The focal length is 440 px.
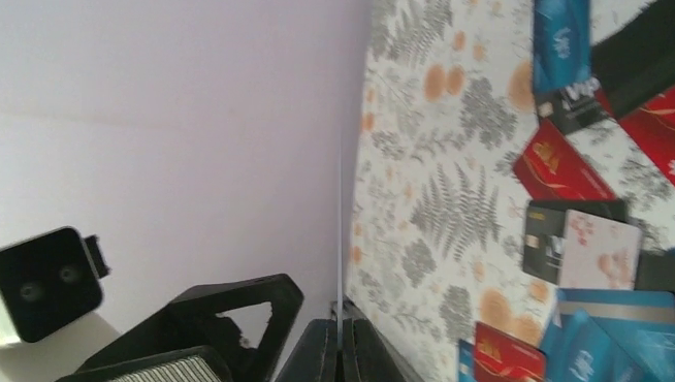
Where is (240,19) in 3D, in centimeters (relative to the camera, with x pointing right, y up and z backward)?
(-14.2, 25.2, -64.4)

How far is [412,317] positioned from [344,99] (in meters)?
0.362

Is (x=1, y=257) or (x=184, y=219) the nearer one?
(x=1, y=257)

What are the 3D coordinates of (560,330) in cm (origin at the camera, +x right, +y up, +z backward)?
(16.0, -10.0, -31.6)

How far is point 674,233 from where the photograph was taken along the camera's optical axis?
9.73 inches

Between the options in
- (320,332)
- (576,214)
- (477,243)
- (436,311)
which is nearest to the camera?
(320,332)

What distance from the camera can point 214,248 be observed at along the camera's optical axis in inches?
27.12

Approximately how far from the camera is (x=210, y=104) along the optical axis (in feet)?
2.134

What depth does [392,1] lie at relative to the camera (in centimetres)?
59.2

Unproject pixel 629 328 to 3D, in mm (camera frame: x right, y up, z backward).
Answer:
(176, -83, -267)

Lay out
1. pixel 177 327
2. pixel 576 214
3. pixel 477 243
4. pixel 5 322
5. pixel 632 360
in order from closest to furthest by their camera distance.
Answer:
1. pixel 5 322
2. pixel 177 327
3. pixel 632 360
4. pixel 576 214
5. pixel 477 243

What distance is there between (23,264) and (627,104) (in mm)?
337

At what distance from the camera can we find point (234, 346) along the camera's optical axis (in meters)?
0.224

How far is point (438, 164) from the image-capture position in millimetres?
479

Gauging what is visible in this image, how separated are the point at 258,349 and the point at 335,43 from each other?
578mm

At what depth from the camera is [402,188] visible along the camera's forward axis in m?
0.556

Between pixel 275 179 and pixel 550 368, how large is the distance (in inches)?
18.84

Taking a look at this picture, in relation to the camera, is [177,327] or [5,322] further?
[177,327]

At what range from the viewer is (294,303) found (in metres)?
0.194

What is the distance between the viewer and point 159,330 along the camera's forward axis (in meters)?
0.217

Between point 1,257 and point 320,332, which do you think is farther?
point 1,257

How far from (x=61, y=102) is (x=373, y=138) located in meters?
0.427

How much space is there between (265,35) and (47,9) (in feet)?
0.931
